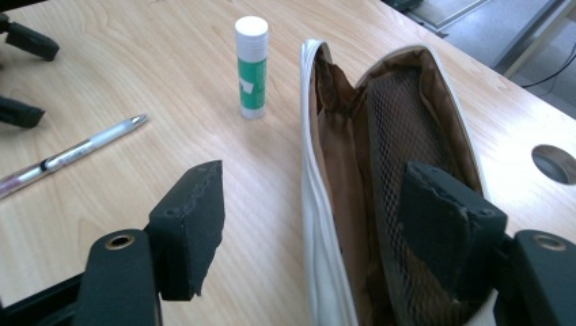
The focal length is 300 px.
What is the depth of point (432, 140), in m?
0.194
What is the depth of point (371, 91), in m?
0.246
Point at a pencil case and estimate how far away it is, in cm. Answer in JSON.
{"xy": [385, 122], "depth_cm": 22.3}
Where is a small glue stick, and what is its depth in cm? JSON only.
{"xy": [250, 25], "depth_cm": 22.7}
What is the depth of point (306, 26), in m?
0.398
